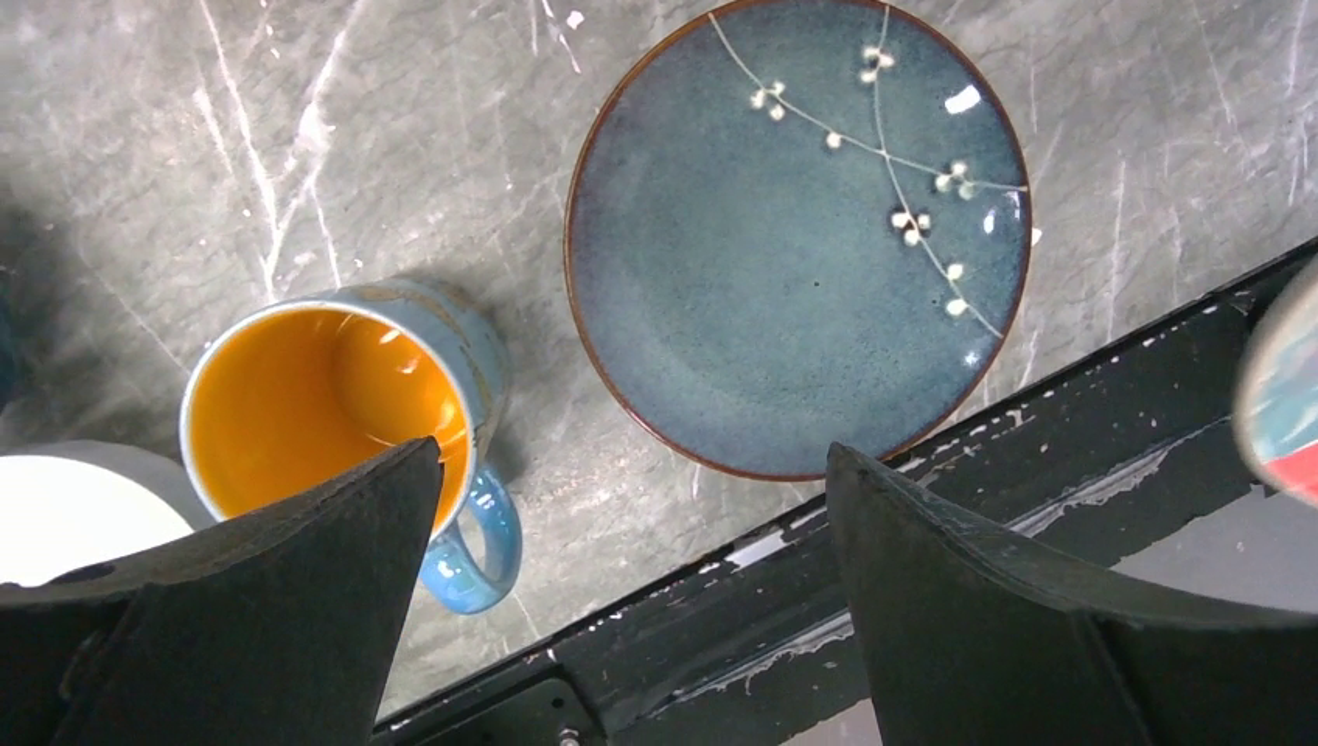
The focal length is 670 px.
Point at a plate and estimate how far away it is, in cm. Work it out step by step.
Location: (798, 237)
Endpoints: (564, 240), (1028, 240)
Size in the image = 1028 - 564 = 464 px
Real size ~ 21.1 cm
Distance = focal length * real size / size in the image = 670 * 21.1 / 464 = 30.5 cm
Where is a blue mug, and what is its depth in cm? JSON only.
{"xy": [364, 366], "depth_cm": 29.8}
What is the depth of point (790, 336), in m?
0.32
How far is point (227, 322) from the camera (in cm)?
29.6
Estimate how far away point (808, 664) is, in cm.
36.4
